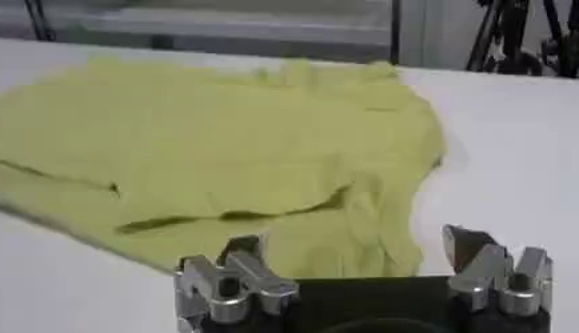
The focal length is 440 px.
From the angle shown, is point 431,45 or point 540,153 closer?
point 540,153

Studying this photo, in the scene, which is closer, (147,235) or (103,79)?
(147,235)

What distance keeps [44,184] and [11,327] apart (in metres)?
0.144

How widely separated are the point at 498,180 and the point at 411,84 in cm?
21.6

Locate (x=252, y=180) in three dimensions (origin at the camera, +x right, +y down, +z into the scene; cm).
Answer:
(-2.7, 1.0, 34.8)

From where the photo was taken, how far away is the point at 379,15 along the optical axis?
1.103 meters

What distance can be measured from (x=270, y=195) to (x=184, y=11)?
1117mm

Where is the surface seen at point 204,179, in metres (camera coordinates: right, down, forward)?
(-0.065, 0.010, 0.358)

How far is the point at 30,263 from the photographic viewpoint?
292 mm

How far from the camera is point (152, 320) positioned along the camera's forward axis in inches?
9.47

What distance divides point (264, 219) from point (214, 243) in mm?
37

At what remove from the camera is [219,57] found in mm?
640

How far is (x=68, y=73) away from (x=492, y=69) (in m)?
0.835

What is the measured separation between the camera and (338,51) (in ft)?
4.477

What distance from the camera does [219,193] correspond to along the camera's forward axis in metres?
0.337

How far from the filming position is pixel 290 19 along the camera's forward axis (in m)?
1.135

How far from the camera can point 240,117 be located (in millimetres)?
455

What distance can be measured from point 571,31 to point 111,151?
3.364ft

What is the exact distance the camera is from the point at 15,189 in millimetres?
361

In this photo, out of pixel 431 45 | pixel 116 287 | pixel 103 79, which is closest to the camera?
pixel 116 287

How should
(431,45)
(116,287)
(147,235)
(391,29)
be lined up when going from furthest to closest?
(431,45) > (391,29) > (147,235) > (116,287)

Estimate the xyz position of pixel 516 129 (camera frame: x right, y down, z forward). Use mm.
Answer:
(213, -34, 389)

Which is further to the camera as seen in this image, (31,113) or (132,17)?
(132,17)
